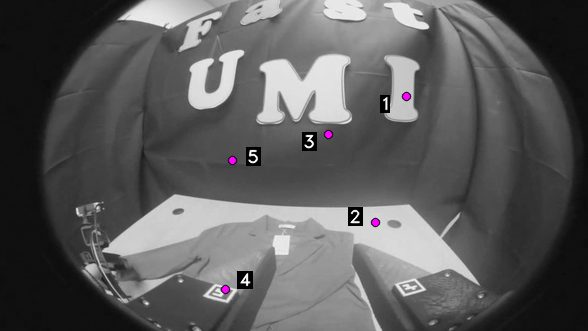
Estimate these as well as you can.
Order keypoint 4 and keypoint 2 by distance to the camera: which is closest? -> keypoint 4
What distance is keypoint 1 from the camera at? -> 0.555 m
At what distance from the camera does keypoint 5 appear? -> 0.730 m
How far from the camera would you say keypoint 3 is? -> 0.642 m
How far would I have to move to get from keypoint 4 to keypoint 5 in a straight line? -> 0.707 m
